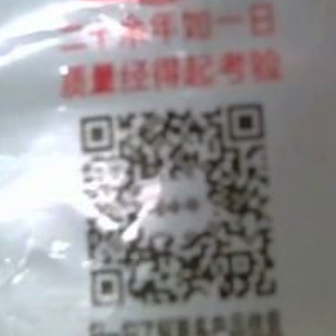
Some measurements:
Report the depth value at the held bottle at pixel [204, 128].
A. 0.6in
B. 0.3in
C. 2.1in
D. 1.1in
C
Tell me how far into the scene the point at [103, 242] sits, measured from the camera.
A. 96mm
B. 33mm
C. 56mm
C
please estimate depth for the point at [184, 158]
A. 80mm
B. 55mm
B
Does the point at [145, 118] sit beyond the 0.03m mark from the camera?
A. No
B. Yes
B
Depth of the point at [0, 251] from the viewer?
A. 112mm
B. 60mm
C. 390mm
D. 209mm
B
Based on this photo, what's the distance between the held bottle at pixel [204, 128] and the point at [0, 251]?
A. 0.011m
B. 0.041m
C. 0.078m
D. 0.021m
D
